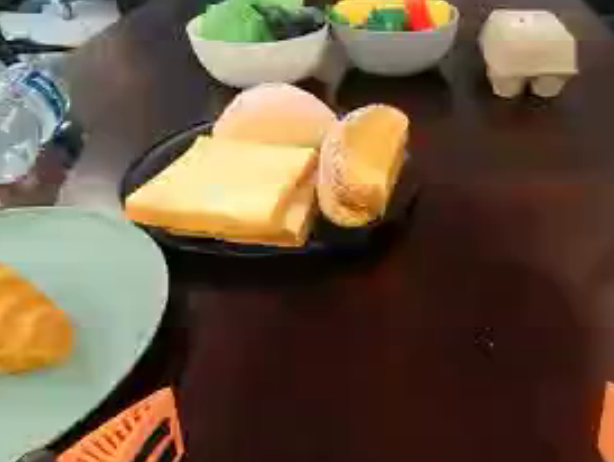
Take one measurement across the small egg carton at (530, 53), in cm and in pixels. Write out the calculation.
Real span ≈ 9.8 cm
Edges: (485, 53), (574, 53)
Apparent span = 574 - 485 = 89 px
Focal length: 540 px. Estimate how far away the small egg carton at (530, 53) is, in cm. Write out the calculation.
Depth = focal length * real span / apparent span = 540 * 9.8 / 89 = 59.5 cm
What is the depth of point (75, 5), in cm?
361.7
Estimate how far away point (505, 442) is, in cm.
27.4
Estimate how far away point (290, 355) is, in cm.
32.3
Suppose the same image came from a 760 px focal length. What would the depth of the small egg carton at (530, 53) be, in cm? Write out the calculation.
Depth = focal length * real span / apparent span = 760 * 9.8 / 89 = 83.7 cm
